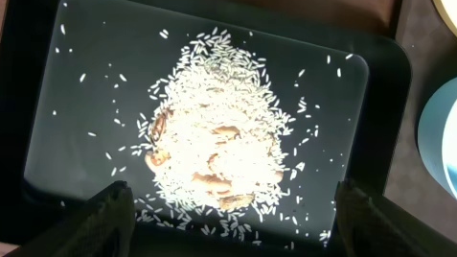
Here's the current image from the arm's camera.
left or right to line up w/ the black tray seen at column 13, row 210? left
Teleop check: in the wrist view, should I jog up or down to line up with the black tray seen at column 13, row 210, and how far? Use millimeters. 109 down
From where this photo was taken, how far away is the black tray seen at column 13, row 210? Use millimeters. 225
